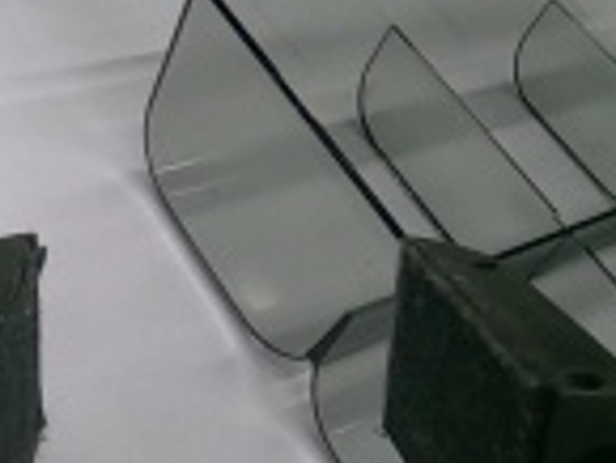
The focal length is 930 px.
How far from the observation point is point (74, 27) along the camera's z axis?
20.9cm

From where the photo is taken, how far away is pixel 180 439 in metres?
0.155

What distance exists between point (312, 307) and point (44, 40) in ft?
0.303

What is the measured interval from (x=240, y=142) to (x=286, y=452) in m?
0.055

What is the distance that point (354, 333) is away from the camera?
153 millimetres

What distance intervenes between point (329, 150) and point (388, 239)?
0.055ft

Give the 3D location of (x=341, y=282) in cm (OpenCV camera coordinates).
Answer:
(0.5, 0.8, 15.1)

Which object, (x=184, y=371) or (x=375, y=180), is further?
(x=375, y=180)

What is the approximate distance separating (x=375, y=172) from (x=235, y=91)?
0.218 feet

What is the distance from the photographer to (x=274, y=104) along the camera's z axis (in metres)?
0.152

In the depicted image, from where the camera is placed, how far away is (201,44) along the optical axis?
16.2cm

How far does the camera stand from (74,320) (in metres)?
0.160

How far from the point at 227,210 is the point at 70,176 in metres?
0.035

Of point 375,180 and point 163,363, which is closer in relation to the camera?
point 163,363

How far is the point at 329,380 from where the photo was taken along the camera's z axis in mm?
162

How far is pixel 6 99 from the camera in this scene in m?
0.186

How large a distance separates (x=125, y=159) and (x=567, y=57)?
12.5 cm

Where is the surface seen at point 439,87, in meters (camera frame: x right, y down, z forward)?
(0.027, -0.030, 0.206)

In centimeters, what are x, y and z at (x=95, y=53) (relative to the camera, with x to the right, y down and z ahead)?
(-4.8, -4.0, 20.7)

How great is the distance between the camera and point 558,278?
211 millimetres
